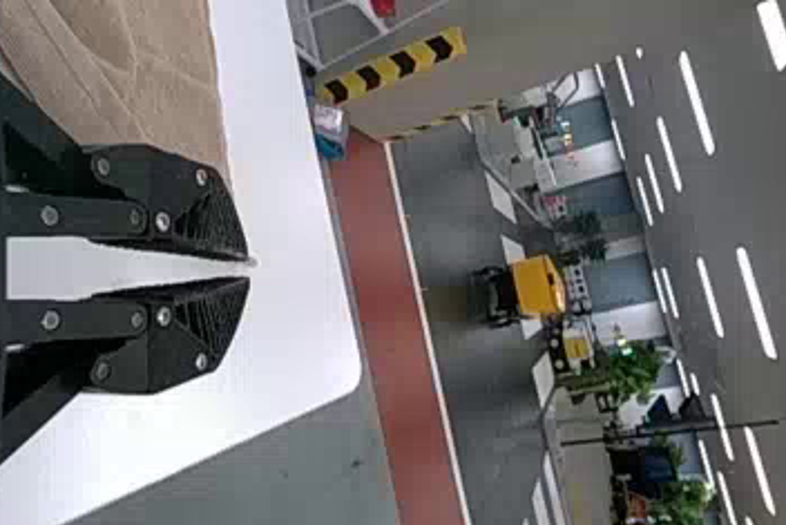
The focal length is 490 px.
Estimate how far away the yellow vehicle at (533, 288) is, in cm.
482.1
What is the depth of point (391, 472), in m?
2.297
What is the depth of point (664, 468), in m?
11.654
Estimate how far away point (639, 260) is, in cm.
1323.3
